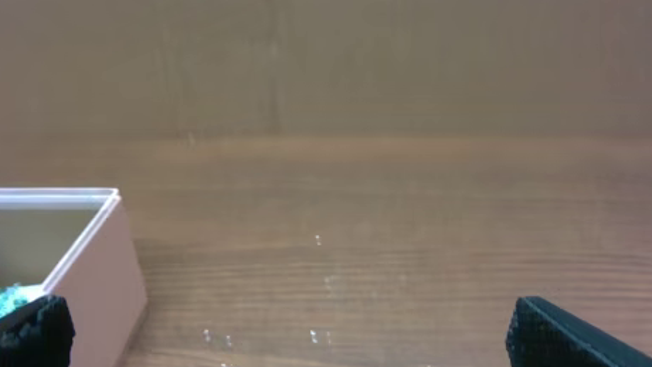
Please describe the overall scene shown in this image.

A brown surface with a wood-like grain extends towards a plain brownish-grey backdrop. A pale pinkish, open-topped box stands at the left with something teal and white partly visible inside it, and a few small bright specks appear on the surface. Two dark gripper fingers are visible at the lower left and lower right edges.

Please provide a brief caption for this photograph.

Open box on a brown surface

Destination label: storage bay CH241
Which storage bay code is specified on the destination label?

The specified storage bay code is CH241.

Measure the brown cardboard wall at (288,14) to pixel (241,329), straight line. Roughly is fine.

38 centimetres

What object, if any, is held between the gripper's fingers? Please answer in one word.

Nothing

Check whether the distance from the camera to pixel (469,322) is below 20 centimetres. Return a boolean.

false

